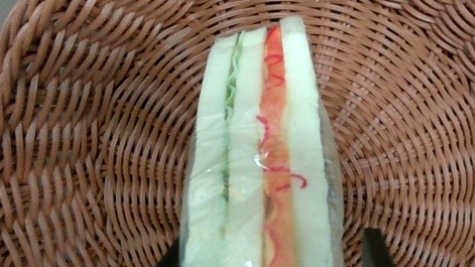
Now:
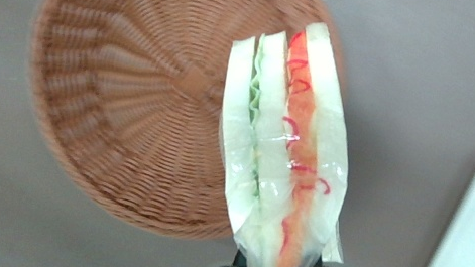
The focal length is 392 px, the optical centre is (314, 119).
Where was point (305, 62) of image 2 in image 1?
moved
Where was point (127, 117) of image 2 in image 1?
[145, 215]
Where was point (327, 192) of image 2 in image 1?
moved
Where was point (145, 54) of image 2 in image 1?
hidden
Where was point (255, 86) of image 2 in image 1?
moved
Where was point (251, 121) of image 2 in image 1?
moved
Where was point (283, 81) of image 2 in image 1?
moved
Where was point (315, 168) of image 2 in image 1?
moved
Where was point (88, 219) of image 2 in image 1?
out of view
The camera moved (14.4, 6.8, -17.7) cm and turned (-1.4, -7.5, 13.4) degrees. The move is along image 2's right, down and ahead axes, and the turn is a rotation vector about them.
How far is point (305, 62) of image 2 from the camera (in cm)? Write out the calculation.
In image 1: it moved, so can't triangulate
Depth ~ 17.6 cm
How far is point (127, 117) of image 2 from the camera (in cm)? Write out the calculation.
In image 1: (145, 215)
Lens distortion: small
With the camera's turn undone = (145, 215) rotated by (1.4, 7.5, -13.4) degrees = (227, 230)
Disparity in y = 230 - 117 = 113 px
Pixels from centre = 230 - 119 = 111 px
Depth = (focal length * move down - pixels from centre * move ahead) / disparity = (392 * 6.8 - 111 * (-17.7)) / 113 = (2665.6 - (-1964.7)) / 113 = 4630.3 / 113 = 41.0 cm
